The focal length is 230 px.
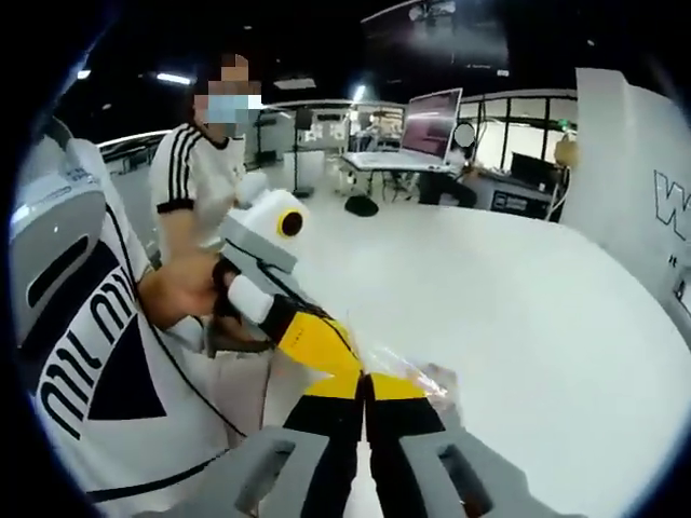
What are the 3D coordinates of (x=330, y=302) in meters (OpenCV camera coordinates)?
(-0.036, 0.042, 0.280)

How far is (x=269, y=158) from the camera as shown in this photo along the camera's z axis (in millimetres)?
4839

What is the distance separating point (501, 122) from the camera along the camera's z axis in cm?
316.6

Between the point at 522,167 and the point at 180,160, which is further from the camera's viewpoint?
the point at 522,167

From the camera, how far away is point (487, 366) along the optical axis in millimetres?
198

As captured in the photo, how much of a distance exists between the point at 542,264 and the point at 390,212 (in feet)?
1.358

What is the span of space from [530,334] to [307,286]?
315 mm

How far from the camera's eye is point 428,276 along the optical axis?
338 millimetres

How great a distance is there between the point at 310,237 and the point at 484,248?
0.364 m

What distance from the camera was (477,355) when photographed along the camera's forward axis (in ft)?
0.694

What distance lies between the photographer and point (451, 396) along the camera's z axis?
6.81 inches

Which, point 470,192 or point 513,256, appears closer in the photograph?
point 513,256

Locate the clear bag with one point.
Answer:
[416,380]

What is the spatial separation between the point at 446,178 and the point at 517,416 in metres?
2.328

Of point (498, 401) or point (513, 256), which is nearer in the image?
point (498, 401)

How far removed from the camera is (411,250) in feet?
1.343

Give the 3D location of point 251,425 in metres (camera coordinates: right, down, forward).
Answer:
(-0.161, 0.233, 0.251)

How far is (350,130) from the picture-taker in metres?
4.854
